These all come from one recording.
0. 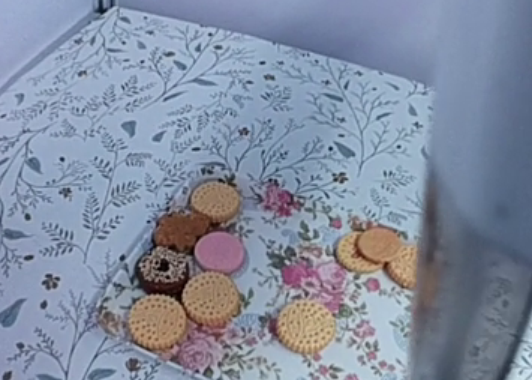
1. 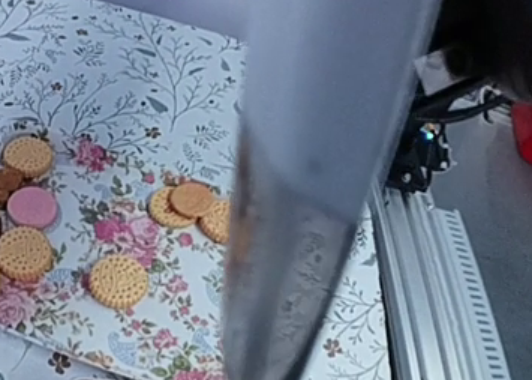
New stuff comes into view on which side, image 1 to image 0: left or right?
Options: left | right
left
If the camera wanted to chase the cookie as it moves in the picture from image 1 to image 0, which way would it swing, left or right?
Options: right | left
right
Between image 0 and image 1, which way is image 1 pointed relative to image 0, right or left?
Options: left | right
right
